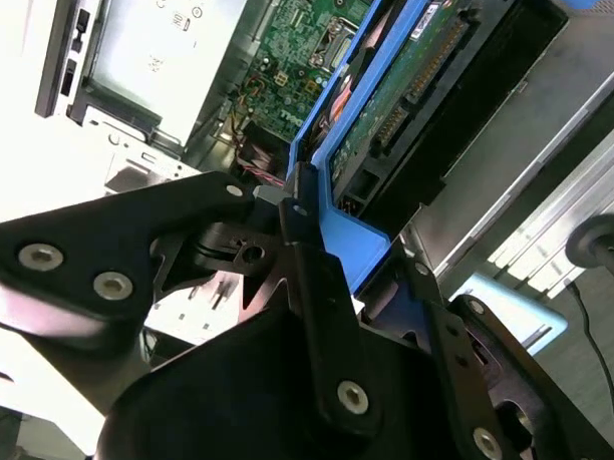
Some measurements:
Prompt: what is distance of pixel (x=421, y=156) to the camera
Reply in plain English.
Response: That's 129 mm.

Prompt: Between pixel (x=471, y=196) and pixel (x=51, y=137), how far is it? Reply in plain English.
Response: Looks like 473 mm.

Prompt: Tell me how far into the scene pixel (x=51, y=137) sits, measured from the camera. Reply in plain English.
Response: Roughly 469 mm from the viewpoint.

Prompt: 50 mm — is pixel (x=519, y=52) closer than that to the camera? Reply YES or NO.
Response: NO.

Prompt: Measure the straight-line distance from pixel (x=193, y=36) to pixel (x=421, y=156). Reply in plain English.
Response: Estimated: 206 mm.

